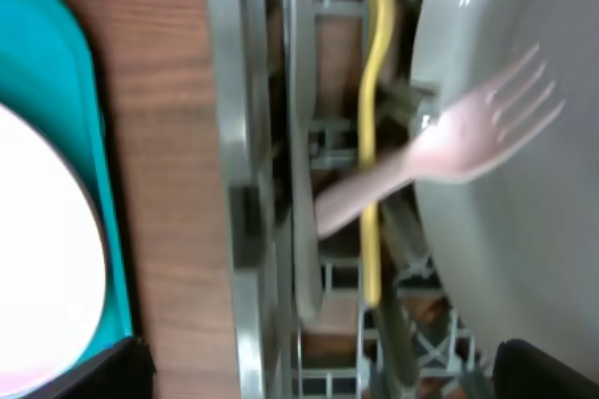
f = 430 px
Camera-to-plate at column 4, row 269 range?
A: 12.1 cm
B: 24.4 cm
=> B
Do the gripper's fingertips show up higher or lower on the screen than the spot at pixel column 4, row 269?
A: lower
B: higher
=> A
